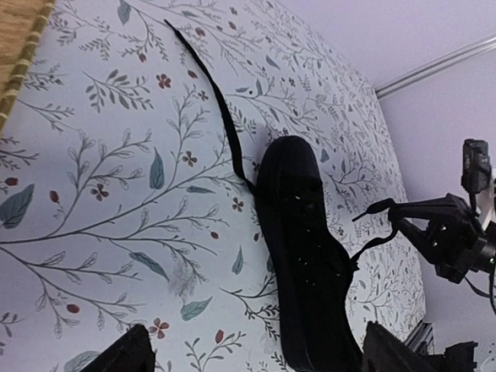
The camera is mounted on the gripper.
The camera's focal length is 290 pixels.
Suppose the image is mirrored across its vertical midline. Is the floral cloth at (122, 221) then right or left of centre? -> right
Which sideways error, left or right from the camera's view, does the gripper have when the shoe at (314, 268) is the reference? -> left
